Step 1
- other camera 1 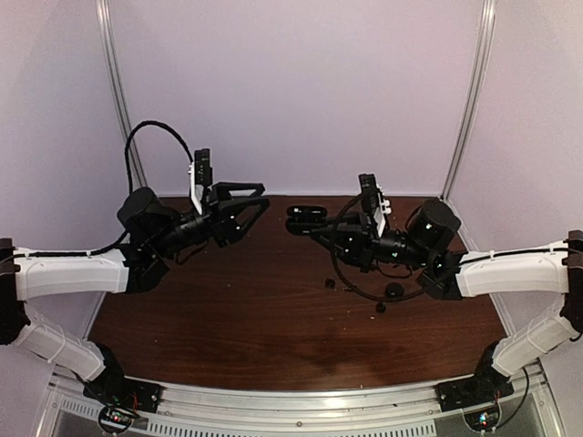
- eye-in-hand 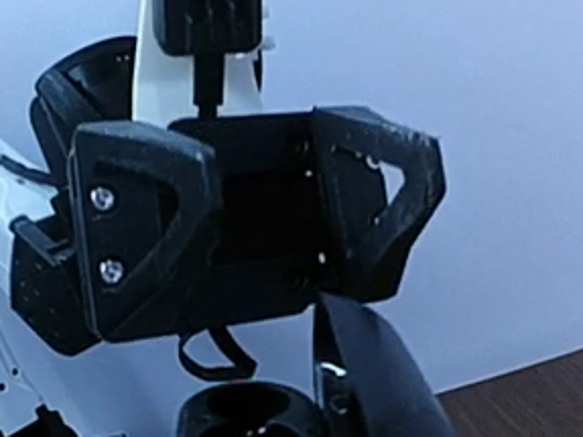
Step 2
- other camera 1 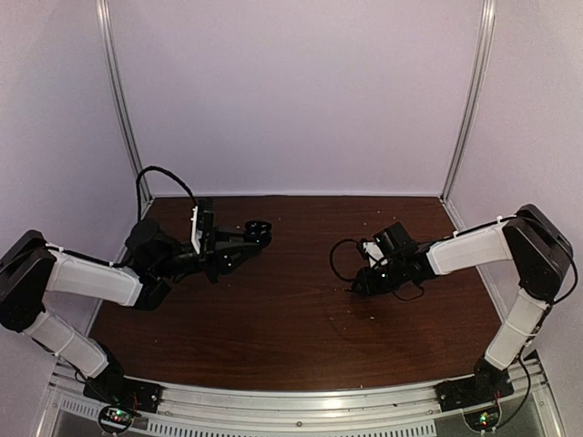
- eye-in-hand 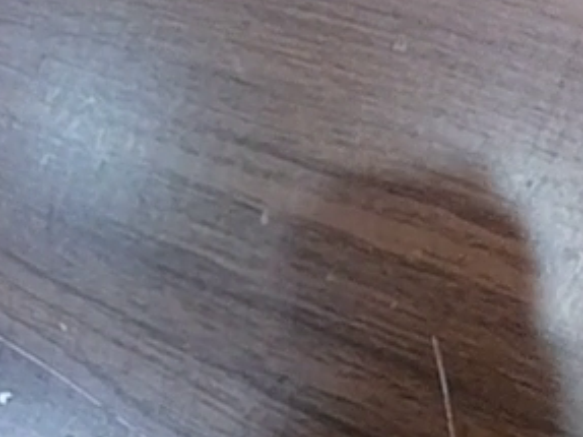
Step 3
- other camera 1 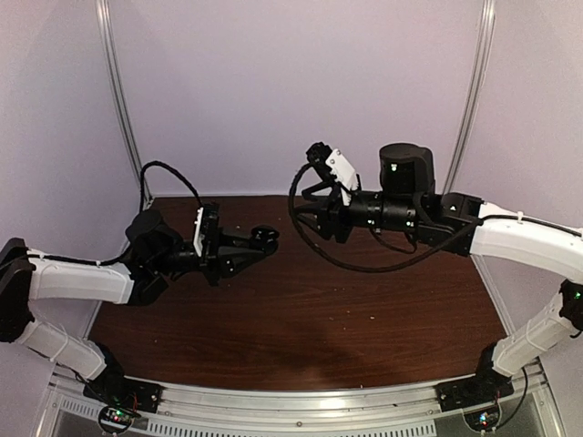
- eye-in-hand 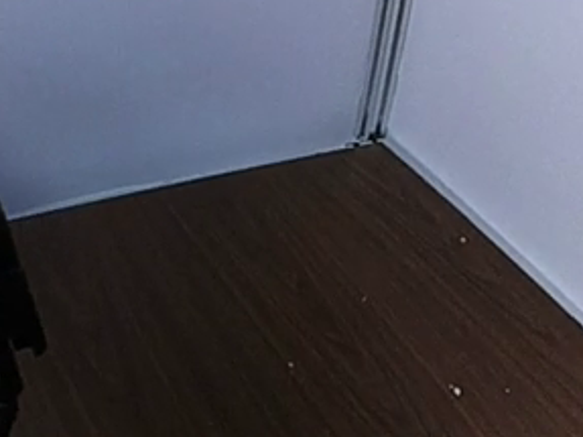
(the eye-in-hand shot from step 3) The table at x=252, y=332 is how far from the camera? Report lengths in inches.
The camera is separated from the table at x=252, y=332 by 23.1 inches.
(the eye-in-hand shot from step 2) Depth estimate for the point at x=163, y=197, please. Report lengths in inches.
The camera's distance to the point at x=163, y=197 comes out to 4.4 inches.
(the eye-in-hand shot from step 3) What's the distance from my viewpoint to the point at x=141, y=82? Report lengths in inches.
The depth of the point at x=141, y=82 is 28.7 inches.
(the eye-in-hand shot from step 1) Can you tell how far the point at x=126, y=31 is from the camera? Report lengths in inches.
The point at x=126, y=31 lies at roughly 26.2 inches from the camera.
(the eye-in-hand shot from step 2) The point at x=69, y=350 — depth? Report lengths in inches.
Judging by eye, the point at x=69, y=350 is 4.4 inches from the camera.
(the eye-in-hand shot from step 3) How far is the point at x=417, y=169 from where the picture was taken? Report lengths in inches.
The estimated depth of the point at x=417, y=169 from the camera is 33.0 inches.
